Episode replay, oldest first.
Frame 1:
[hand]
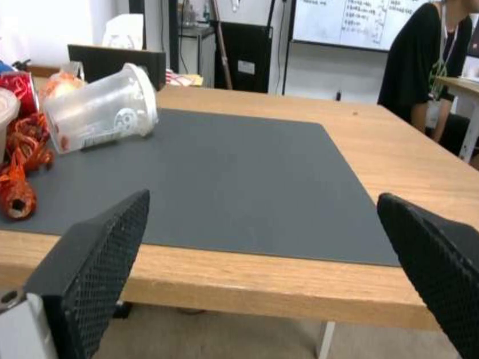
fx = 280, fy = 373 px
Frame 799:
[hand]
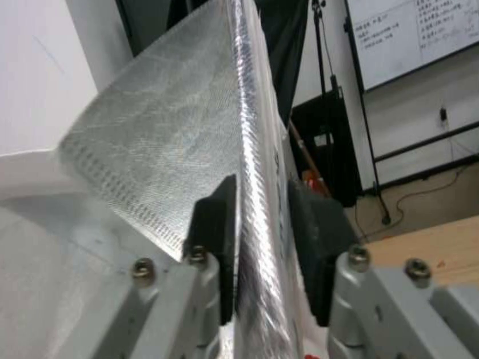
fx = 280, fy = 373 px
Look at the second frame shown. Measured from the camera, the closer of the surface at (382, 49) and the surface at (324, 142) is the surface at (382, 49).
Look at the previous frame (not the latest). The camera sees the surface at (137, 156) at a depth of 39.9 centimeters.
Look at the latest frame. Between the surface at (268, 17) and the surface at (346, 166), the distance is 170.5 centimeters.
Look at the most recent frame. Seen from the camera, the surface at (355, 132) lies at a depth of 250.3 centimeters.
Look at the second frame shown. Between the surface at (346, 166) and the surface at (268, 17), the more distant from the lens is the surface at (346, 166).
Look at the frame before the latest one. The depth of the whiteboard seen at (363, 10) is 238.8 centimeters.
